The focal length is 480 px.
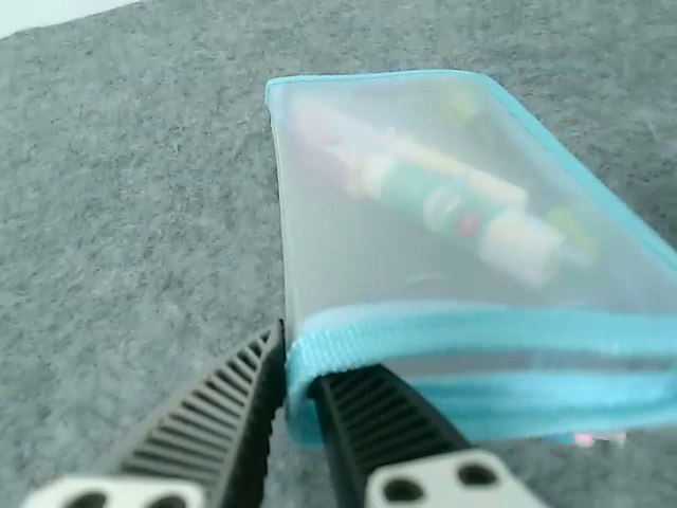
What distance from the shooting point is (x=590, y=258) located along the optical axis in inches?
7.46

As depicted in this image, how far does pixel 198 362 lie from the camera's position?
0.633 ft

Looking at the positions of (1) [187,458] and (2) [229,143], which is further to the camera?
(2) [229,143]

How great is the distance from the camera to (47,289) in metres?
0.22

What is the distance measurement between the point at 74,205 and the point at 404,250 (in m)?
0.17

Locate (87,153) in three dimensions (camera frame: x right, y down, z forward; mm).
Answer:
(-135, -56, 258)

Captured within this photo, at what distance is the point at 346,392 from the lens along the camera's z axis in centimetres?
10.2

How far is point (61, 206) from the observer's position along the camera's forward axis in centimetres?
24.1

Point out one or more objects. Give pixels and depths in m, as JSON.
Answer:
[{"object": "pouch", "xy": [444, 242], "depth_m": 0.199}]

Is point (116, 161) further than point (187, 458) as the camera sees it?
Yes

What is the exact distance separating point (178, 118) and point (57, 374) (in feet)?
0.48

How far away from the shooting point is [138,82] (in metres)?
0.29

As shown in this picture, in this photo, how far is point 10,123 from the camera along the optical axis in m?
0.28

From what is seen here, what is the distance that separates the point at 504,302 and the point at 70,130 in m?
0.25

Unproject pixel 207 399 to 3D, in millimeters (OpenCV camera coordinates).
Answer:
(-27, 30, 99)

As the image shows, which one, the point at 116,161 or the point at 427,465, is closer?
the point at 427,465

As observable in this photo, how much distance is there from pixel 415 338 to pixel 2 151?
266mm

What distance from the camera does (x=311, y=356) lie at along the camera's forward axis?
109 millimetres
